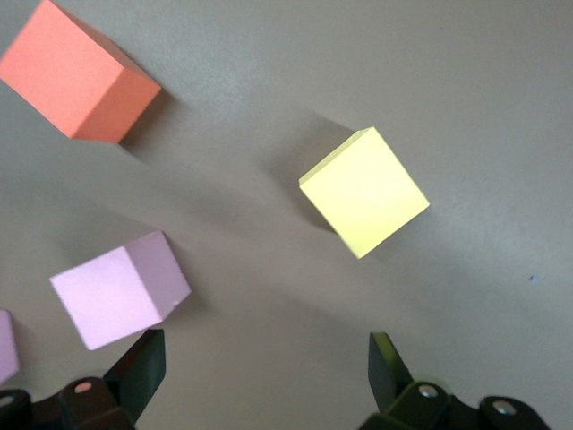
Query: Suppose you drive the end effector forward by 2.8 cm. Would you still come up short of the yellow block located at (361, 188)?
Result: Yes.
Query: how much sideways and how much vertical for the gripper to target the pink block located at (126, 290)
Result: 10.2 cm to the left, 0.6 cm up.
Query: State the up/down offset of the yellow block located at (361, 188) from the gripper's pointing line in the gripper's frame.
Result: 7.6 cm up.
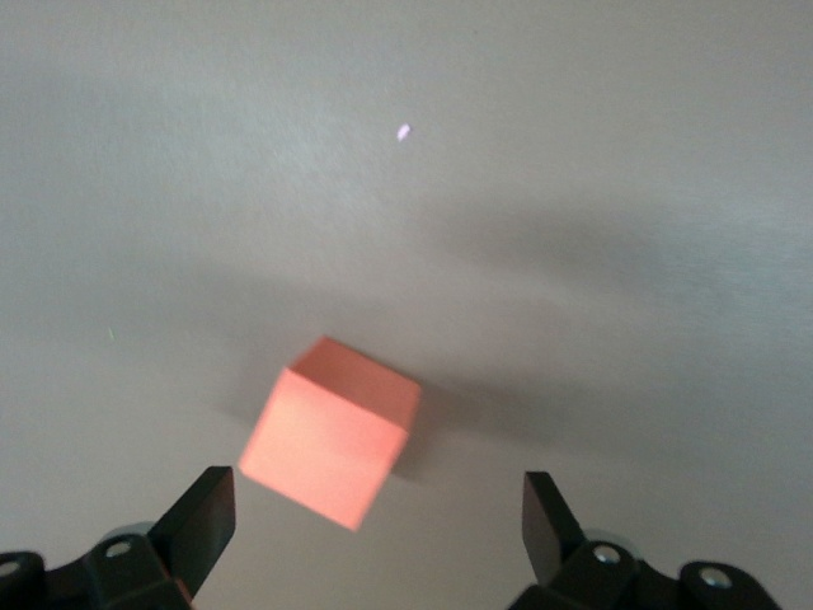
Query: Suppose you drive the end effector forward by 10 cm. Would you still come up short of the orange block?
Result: No.
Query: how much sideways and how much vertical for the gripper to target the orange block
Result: 2.6 cm to the left, 0.1 cm up.
